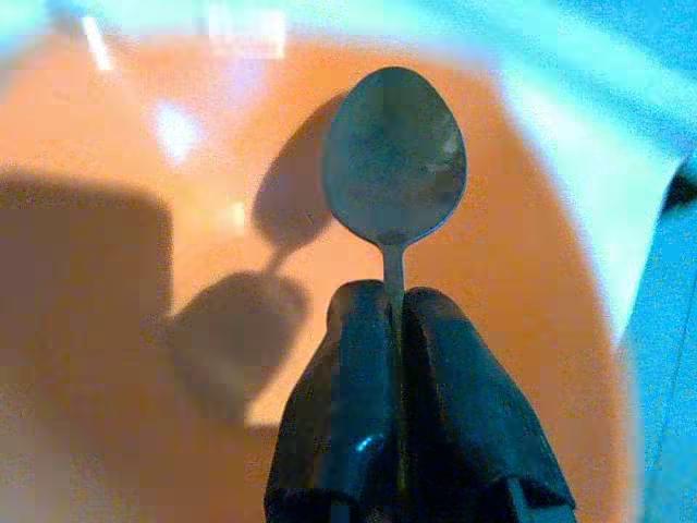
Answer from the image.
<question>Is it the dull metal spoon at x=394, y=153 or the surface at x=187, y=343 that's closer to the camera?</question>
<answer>The dull metal spoon at x=394, y=153 sits closer.</answer>
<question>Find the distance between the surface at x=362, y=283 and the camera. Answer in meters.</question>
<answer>Looks like 0.107 m.</answer>
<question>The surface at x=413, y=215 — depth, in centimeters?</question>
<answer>I'd estimate 11.7 cm.</answer>
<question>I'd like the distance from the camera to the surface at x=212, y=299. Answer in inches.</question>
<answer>It's 6.4 in away.</answer>
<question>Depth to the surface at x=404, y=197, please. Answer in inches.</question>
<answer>Roughly 4.7 in from the viewpoint.</answer>
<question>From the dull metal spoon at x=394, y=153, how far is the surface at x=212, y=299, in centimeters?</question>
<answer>Somewhere around 8.7 cm.</answer>
